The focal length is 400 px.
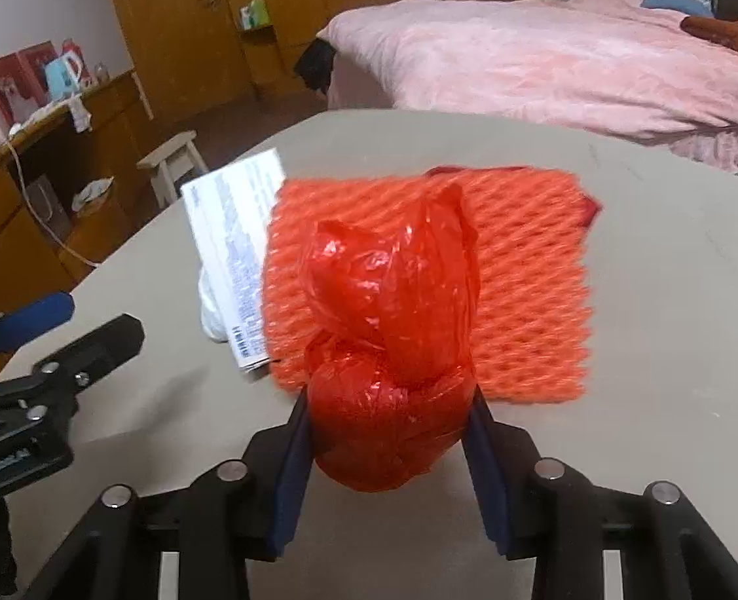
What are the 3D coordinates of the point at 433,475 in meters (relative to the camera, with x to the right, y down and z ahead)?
(0.026, 0.072, 0.153)

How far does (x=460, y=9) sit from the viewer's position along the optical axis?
1.24 m

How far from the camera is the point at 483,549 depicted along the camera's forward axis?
12.5cm

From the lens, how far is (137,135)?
1.72 meters

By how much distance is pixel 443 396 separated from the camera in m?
0.10

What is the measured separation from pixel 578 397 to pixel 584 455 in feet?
0.10

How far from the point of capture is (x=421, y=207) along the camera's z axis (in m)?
0.10

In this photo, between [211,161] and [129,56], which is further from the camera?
[129,56]

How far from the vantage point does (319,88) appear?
172.2 cm

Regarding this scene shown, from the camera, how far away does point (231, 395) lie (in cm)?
20.5

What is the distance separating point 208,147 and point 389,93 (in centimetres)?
205.3

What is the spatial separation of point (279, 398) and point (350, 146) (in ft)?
0.99

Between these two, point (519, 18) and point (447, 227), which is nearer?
point (447, 227)

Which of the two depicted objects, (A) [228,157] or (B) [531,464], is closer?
(B) [531,464]

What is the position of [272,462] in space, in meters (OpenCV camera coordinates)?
(-0.022, 0.036, 0.082)

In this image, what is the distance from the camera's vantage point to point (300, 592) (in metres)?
0.12

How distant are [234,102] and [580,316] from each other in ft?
11.99

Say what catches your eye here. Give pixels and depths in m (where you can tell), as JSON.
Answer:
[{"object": "red plastic bag", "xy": [389, 369], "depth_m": 0.102}, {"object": "orange foam net", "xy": [520, 290]}, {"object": "white carton", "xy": [238, 251], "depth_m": 0.191}]
